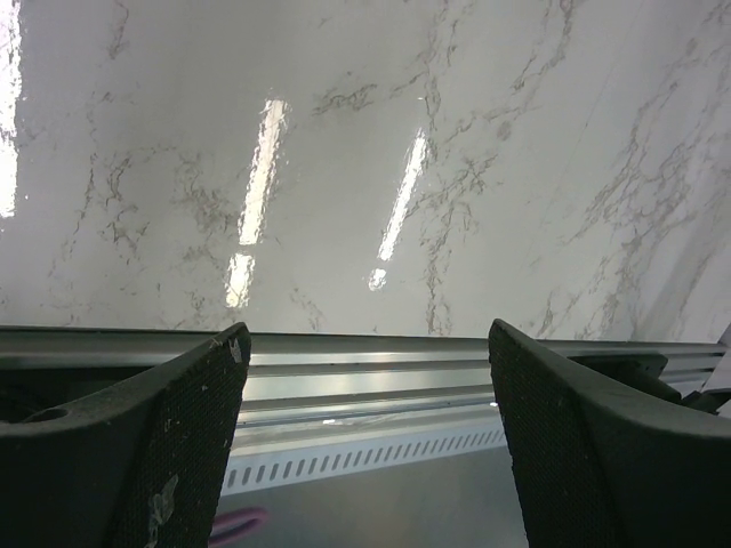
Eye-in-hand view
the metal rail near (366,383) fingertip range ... 8.6 inches
